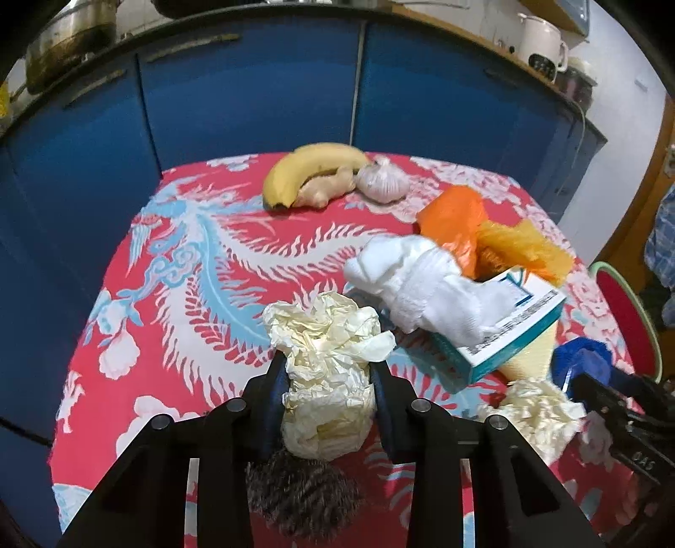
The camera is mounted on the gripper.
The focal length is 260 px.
* **excess range of the banana near 310,168 relative to the steel wool scrubber near 301,495:** 18.6 centimeters
* **excess range of the red flowered tablecloth near 177,269 relative to the white crumpled tissue near 426,291:** 6.6 centimeters
* **excess range of point 414,353 relative to the crumpled cream paper ball near 327,371:** 5.8 centimeters
* **excess range of point 197,248 relative to the teal box near 504,341:** 8.6 centimeters
* **excess range of point 214,94 relative to point 323,304:** 18.9 centimeters
* **distance the banana near 310,168 to the red flowered tablecloth near 177,269:** 16.5 centimeters
